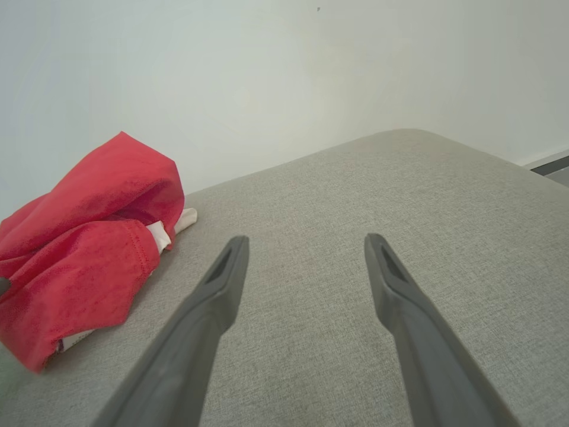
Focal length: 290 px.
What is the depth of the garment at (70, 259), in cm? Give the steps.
Actual span ≈ 20.3 cm
Edge pixels: (9, 350), (148, 146)
Span in pixels = sqrt((148 - 9)^2 + (350 - 146)^2) = 247 px
Depth = focal length * actual span / span in pixels = 290 * 20.3 / 247 = 23.8 cm
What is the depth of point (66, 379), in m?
0.201
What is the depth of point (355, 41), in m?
0.548
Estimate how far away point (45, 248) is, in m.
0.217
